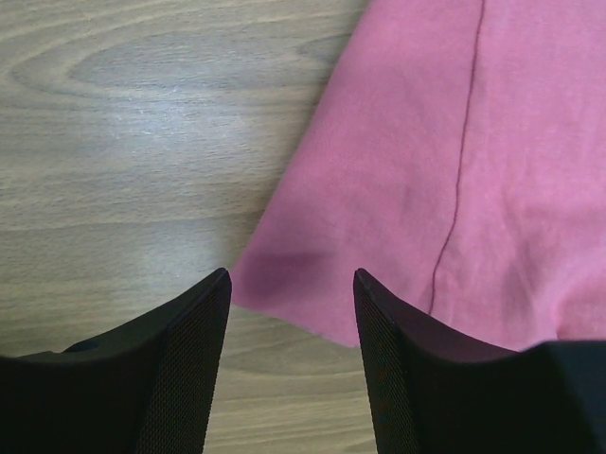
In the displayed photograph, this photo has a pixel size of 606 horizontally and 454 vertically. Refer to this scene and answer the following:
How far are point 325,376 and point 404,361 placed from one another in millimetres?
137

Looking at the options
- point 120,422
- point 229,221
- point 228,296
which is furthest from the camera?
point 229,221

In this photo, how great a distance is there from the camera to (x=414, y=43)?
0.512ft

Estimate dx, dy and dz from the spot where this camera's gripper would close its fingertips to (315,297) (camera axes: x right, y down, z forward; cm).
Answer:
(1.1, 1.4, 3.4)

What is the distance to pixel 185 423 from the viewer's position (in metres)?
0.095

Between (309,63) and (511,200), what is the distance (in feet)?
0.378

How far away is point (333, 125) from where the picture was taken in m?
0.163

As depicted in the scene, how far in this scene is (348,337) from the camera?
190 mm

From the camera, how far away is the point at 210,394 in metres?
0.121

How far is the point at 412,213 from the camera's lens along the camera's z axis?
0.176 meters

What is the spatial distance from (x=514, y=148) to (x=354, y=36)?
0.294 ft

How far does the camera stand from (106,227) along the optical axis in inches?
6.74

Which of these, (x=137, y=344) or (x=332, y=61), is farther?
(x=332, y=61)

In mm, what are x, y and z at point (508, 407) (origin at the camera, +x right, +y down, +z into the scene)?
(24, 21, 43)

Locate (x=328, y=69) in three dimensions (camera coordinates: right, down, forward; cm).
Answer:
(1.0, -6.9, 15.7)

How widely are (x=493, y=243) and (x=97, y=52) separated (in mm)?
199

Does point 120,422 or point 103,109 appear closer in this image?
point 120,422

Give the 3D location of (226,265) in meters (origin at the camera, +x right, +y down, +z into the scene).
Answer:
(-0.038, 0.016, 0.180)

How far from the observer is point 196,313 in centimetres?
10.5

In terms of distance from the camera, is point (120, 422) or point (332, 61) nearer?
point (120, 422)

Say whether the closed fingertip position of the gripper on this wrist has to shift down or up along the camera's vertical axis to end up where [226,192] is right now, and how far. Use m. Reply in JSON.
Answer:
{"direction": "up", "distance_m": 0.037}

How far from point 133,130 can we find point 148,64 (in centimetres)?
2.8

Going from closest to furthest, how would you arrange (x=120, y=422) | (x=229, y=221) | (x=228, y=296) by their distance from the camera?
(x=120, y=422)
(x=228, y=296)
(x=229, y=221)

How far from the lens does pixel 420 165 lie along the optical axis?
0.170 m

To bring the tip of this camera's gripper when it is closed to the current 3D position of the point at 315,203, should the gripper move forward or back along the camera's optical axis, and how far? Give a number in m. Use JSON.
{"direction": "forward", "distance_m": 0.022}

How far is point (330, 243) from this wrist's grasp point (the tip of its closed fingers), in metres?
0.035

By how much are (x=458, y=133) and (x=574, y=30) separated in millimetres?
63
